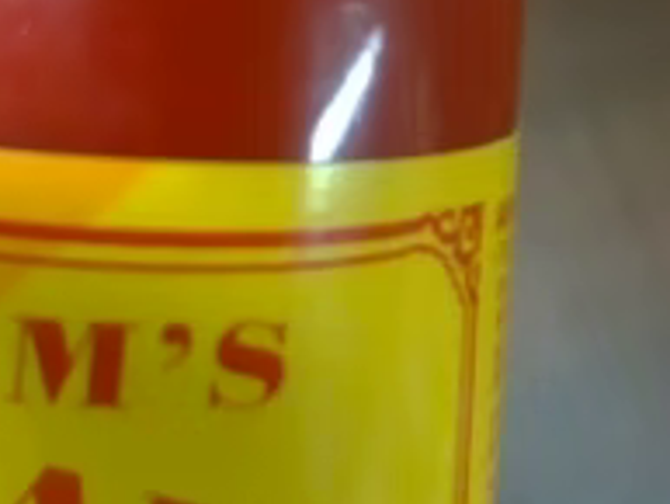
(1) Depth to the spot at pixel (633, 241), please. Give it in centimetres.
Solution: Roughly 53.7 centimetres from the viewpoint.
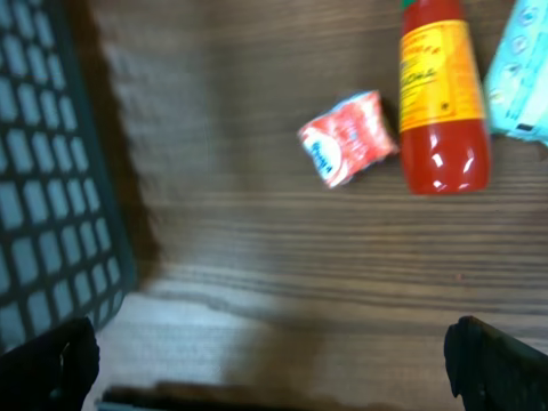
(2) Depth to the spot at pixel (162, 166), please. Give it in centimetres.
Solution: Roughly 36.8 centimetres from the viewpoint.
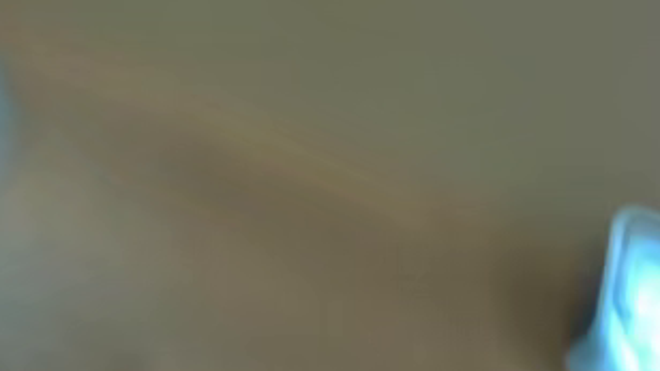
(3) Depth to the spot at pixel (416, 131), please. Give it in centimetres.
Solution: Roughly 64.2 centimetres from the viewpoint.
